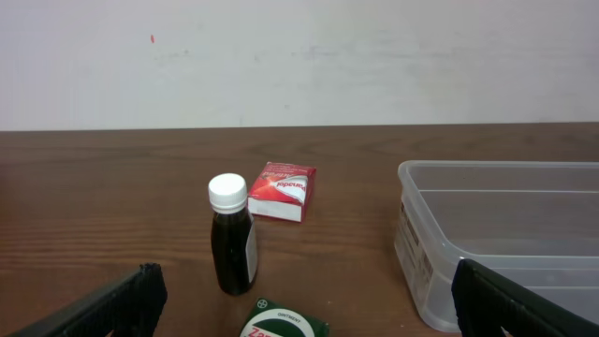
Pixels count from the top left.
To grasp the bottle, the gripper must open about 3.8 centimetres.
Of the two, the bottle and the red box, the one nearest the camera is the bottle.
